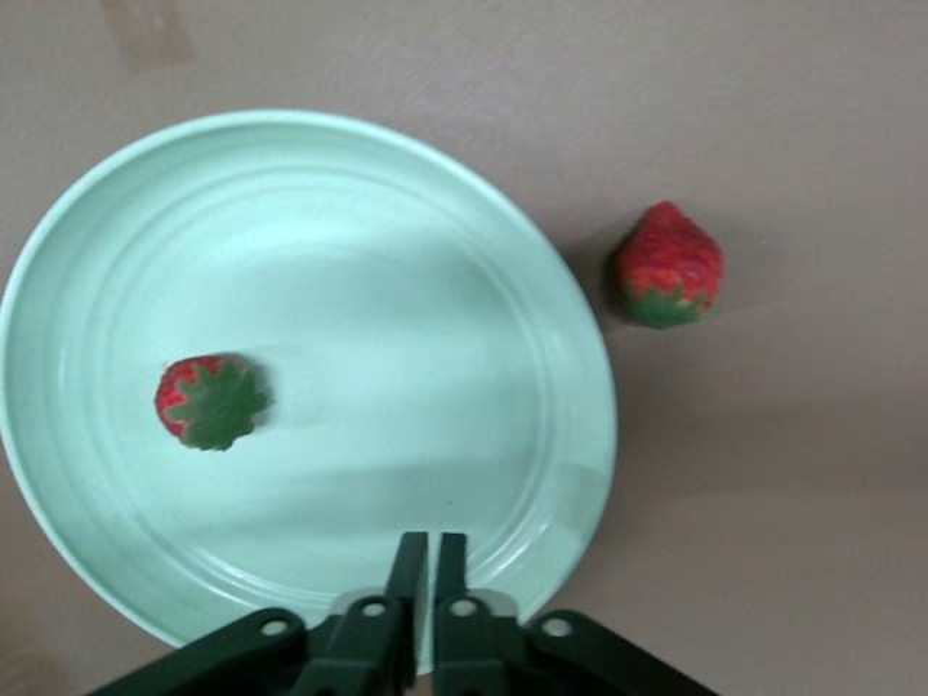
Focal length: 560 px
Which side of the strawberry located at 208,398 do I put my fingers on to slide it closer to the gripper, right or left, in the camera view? left
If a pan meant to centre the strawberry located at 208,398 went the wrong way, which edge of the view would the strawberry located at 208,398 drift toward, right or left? left
